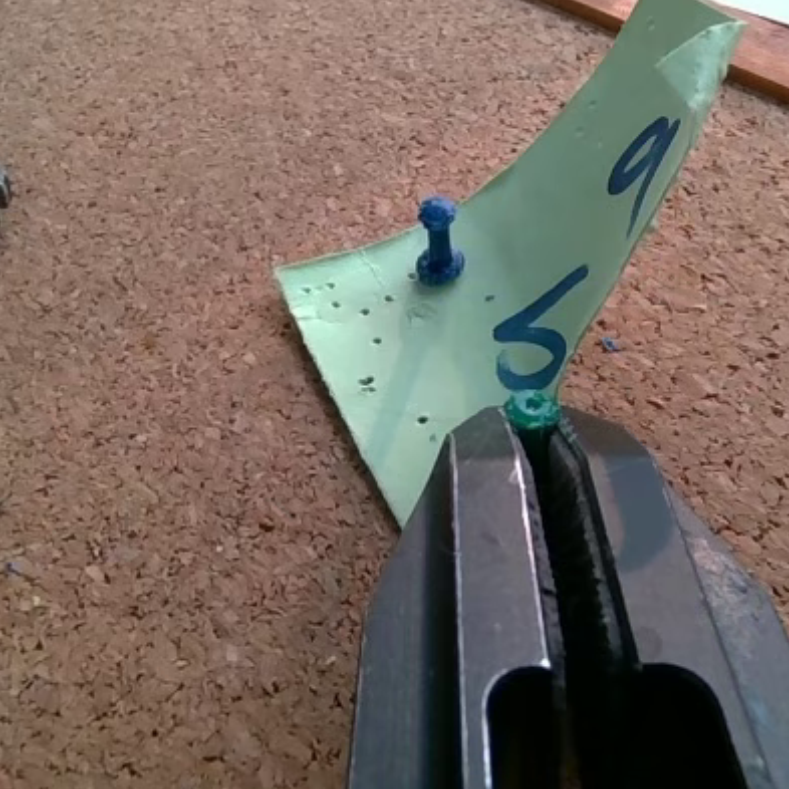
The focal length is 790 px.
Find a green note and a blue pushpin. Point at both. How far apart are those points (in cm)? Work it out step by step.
Green note: pixel (412, 356), depth ≈ 11.5 cm
Blue pushpin: pixel (440, 266), depth ≈ 12.2 cm
Difference across the image ≈ 1.5 cm
Depth difference = 12.2 − 11.5 = 0.7 cm
Distance = √(difference across the image² + depth difference²) = √(1.5² + 0.7²) = 1.7 cm
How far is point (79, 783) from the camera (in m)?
0.085
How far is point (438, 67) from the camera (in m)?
0.155
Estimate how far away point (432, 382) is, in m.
0.112
